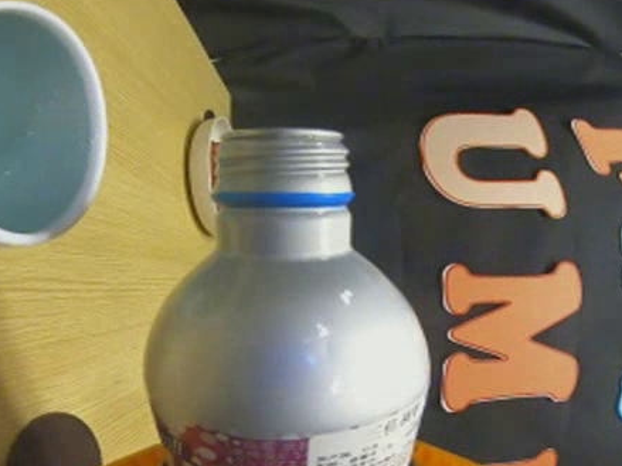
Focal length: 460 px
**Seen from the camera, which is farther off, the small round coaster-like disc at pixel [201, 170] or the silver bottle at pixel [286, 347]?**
The small round coaster-like disc

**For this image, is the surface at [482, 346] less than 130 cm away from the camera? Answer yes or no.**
Yes

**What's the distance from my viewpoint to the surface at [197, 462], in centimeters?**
About 9.1 cm

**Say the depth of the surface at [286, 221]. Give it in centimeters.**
About 9.5 cm

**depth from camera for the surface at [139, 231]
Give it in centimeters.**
About 44.9 cm

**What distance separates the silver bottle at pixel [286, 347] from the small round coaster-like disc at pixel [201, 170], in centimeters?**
About 56.6 cm

